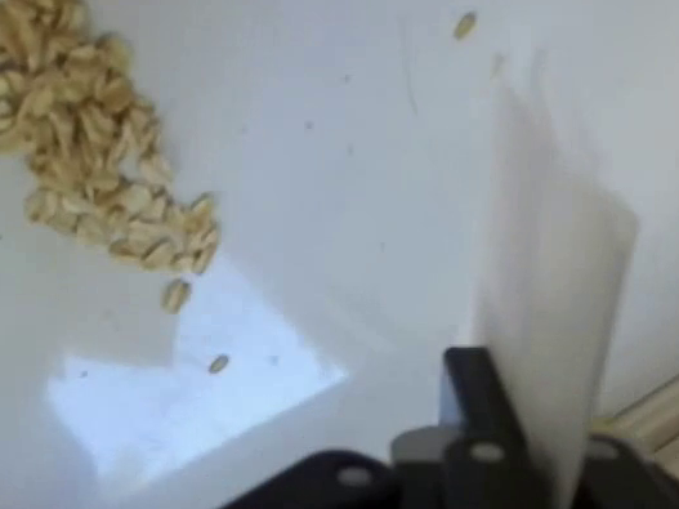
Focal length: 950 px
Query: Check if the surface at (371, 111) is closer to camera than the surface at (56, 227).
[A] No [B] Yes
Result: A
Query: I want to know how far the surface at (245, 213) is from the camera.
[A] 86.6cm [B] 45.7cm [C] 24.1cm
Result: C
Query: From the camera's point of view, which is nearer: the surface at (246, 57) or the surface at (464, 5)?
[A] the surface at (246, 57) [B] the surface at (464, 5)
Result: A
Query: Quick one: depth of the surface at (237, 12)?
[A] 32.4cm [B] 21.2cm
Result: B
Query: Based on this photo, what's the distance between the surface at (245, 213) and the surface at (237, 12)?
[A] 5.2cm [B] 7.5cm
Result: A
Query: How much distance separates the camera from the surface at (509, 481)?
[A] 18.8cm [B] 29.8cm [C] 11.9cm
Result: C
Query: how far the surface at (464, 5) from the surface at (509, 481)
[A] 23.9cm [B] 16.7cm
Result: B
